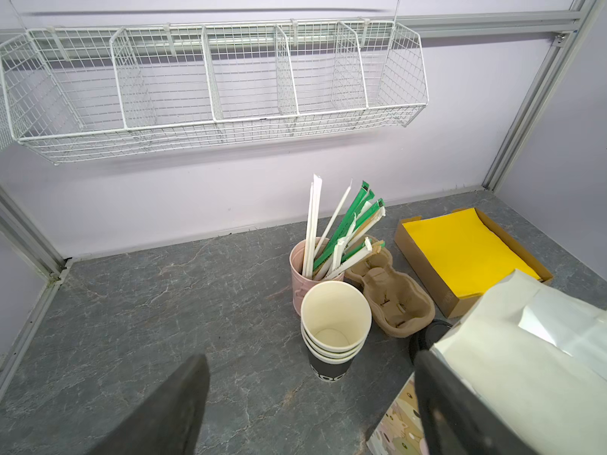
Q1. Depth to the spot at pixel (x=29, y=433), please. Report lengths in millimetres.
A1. 360

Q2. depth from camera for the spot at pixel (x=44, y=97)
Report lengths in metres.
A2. 0.403

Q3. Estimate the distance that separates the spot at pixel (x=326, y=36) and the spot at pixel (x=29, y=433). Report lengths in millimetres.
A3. 715

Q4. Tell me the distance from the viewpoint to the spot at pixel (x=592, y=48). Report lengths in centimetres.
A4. 53.3

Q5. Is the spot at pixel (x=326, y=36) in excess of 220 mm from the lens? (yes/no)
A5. yes

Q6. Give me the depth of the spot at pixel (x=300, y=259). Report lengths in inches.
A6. 18.2

